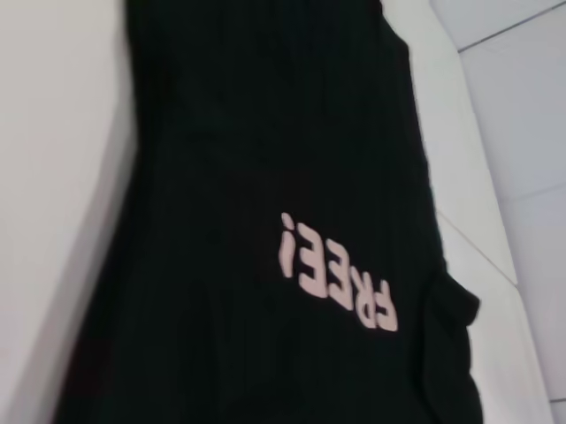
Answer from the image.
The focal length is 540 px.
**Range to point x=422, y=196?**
660 millimetres

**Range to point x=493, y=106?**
1132 millimetres

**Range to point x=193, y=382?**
256 millimetres

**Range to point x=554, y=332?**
928 millimetres

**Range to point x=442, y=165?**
797 millimetres

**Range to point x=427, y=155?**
750 millimetres

